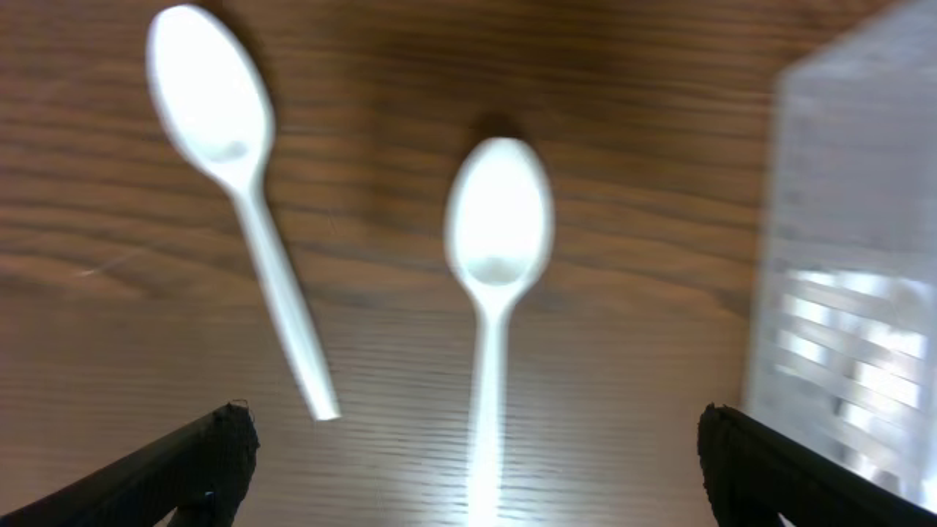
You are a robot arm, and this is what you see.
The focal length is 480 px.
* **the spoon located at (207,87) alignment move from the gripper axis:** left: 10.2 cm / up: 5.4 cm
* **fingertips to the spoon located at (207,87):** 16.8 cm
